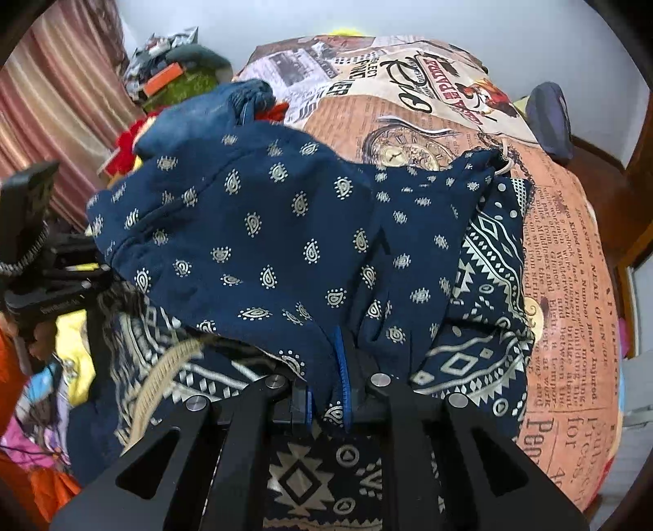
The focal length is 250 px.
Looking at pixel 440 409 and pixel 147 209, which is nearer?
pixel 440 409

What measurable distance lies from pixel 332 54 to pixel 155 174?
732 millimetres

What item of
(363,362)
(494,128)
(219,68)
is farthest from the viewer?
(219,68)

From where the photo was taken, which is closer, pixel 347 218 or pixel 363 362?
pixel 363 362

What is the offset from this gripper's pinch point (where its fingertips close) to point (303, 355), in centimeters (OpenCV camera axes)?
(-0.6, -0.6, -4.3)

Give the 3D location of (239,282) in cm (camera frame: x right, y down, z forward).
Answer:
(-3.5, 0.5, 10.9)

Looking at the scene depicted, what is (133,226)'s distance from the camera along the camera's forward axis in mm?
98

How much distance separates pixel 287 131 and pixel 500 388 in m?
0.207

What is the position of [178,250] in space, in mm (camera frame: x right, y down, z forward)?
(-65, -9, 105)

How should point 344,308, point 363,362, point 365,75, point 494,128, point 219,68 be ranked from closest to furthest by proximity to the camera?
point 363,362 < point 344,308 < point 494,128 < point 365,75 < point 219,68

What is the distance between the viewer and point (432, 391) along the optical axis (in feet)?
0.383

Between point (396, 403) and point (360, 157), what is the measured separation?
0.898 feet

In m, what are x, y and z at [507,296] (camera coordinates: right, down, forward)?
(0.134, 0.018, 0.141)

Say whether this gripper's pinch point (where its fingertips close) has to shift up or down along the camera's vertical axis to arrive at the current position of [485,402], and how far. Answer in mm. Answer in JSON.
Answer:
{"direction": "down", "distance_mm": 42}

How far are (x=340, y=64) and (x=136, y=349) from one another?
74.6 centimetres

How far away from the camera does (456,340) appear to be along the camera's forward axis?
0.137m

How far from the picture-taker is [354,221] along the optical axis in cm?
13.2

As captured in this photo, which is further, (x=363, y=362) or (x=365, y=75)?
(x=365, y=75)

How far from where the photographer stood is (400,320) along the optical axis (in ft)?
0.428

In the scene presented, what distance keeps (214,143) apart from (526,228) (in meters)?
0.274

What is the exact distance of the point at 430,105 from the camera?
0.318 metres

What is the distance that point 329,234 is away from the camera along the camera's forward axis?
12.8 centimetres

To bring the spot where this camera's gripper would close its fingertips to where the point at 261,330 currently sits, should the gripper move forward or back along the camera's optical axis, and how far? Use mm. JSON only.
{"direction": "back", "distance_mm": 38}

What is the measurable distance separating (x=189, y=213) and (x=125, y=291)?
0.125 meters

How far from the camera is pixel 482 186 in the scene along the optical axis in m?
0.178

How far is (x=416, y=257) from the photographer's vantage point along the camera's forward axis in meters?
0.150

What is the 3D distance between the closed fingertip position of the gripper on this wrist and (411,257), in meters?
0.075
